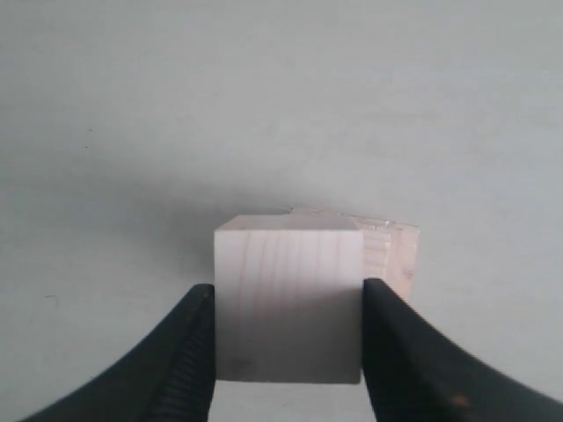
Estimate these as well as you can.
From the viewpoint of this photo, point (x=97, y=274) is 15.2 in away.
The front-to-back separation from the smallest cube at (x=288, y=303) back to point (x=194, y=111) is 10.5 in.
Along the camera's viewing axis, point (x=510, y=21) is 13.0 in out.
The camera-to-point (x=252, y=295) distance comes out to 4.4 in.
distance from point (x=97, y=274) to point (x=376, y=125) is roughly 10.7 in
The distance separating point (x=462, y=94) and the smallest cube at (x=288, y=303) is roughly 11.1 in.
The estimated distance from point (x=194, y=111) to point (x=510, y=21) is 10.2 in.
